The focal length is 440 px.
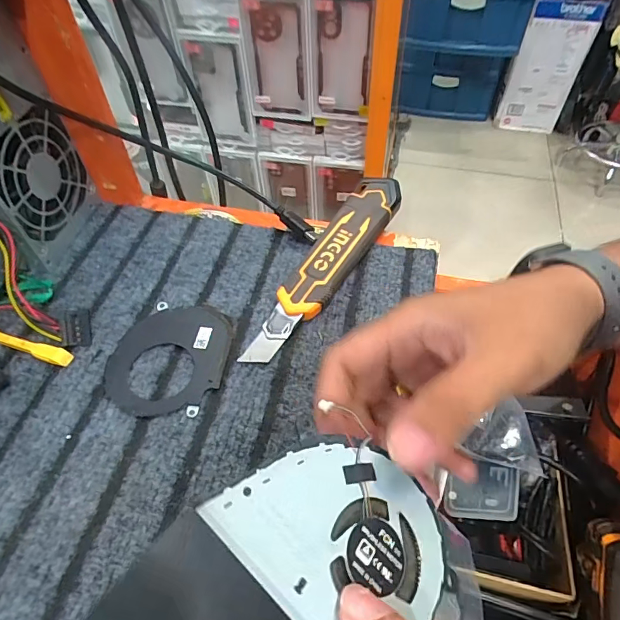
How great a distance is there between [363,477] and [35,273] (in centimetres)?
29.1

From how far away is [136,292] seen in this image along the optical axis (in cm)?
32.5

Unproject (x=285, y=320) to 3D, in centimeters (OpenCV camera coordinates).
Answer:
(-1.6, 0.7, 29.6)

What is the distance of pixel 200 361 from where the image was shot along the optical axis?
28.7cm

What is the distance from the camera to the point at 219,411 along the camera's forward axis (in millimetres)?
267

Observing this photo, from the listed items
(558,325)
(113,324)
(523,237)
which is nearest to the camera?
(558,325)

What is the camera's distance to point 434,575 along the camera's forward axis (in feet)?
0.547

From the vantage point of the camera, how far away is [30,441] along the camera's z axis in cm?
25.9

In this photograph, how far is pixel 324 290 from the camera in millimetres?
306

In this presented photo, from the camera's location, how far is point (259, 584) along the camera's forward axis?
5.34 inches

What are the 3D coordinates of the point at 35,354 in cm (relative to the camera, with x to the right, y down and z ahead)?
(-17.4, 2.9, 28.9)

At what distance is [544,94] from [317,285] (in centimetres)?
196.4

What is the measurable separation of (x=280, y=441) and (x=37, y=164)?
0.249 m

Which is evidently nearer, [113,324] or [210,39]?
[113,324]

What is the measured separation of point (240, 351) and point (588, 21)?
195.3 cm

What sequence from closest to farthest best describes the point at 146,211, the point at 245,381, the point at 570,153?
the point at 245,381 → the point at 146,211 → the point at 570,153

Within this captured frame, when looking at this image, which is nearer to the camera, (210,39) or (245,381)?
(245,381)

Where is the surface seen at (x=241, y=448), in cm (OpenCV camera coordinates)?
(-3.9, 8.0, 25.3)

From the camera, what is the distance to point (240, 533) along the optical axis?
141 millimetres

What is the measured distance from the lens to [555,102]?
1.806 m

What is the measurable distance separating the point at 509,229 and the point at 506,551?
1316mm

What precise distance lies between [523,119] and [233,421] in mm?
2057
